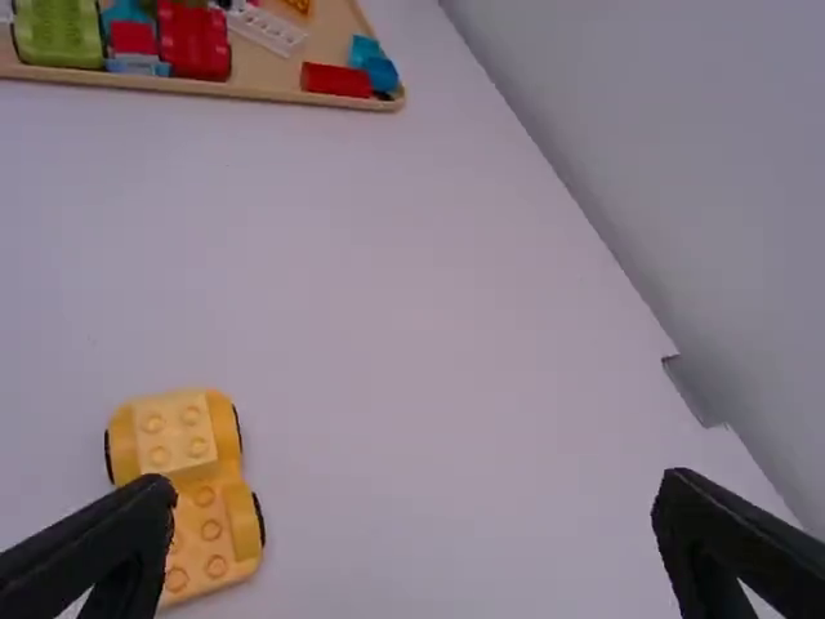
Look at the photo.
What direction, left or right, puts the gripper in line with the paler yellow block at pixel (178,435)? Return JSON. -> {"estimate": "left"}
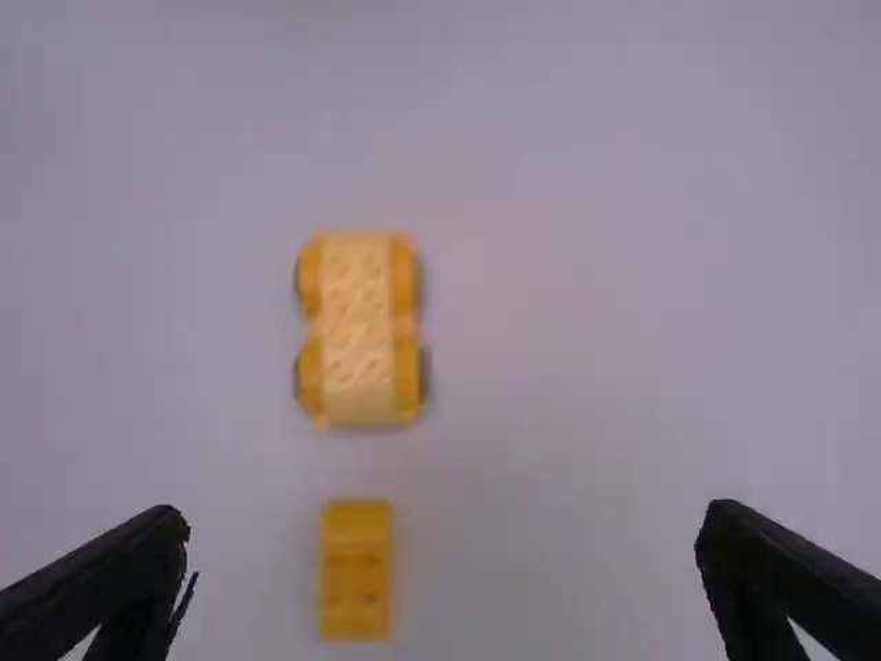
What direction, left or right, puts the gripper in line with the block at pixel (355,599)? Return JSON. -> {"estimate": "left"}
